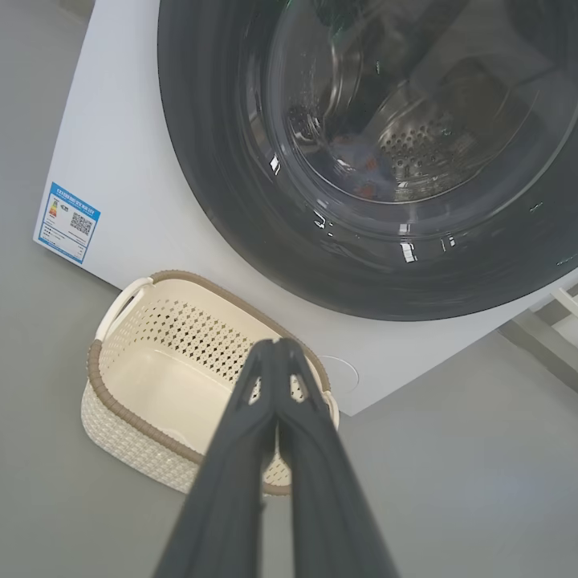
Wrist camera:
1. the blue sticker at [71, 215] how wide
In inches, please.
Looks like 2.9 inches.
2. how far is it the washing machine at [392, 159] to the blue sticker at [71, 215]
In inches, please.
About 16.5 inches, straight-line.
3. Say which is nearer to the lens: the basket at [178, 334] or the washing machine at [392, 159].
The washing machine is in front.
